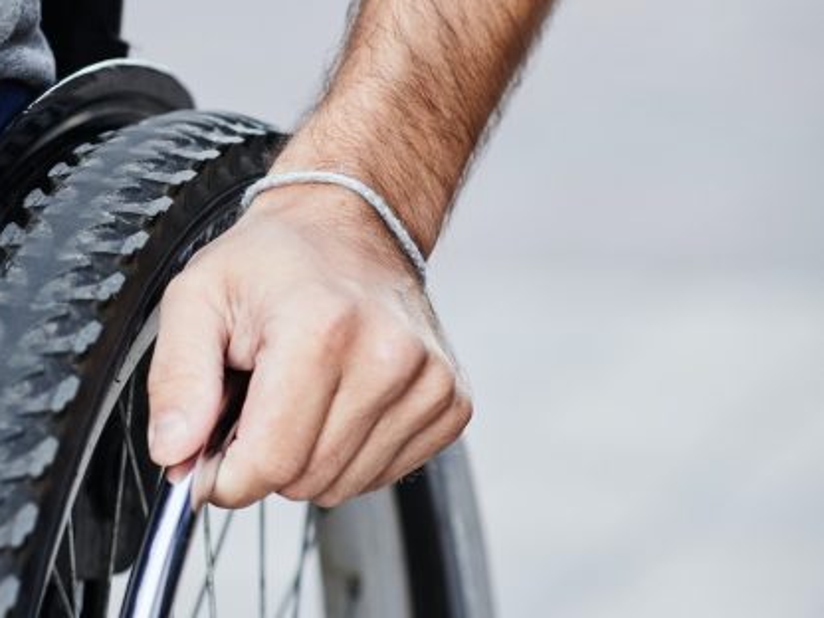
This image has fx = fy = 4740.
please estimate depth for the white braided bracelet
Use cm. Digits only.
181

Let me know the depth of the surface at column 244, row 452. Use cm. Digits only.
170

How far into the scene is the surface at column 0, row 230, counting from the camera, in cm? Digits only.
179

Along the viewing direction, how far away is the surface at column 266, row 260, in cm? Digits only.
173

Work out how far the surface at column 88, row 308 is from the camera's viewpoint. Use cm. Digits only.
174

how far away is the white braided bracelet at pixel column 353, row 189 from the surface at column 88, row 308
Use cm. Digits only.
13

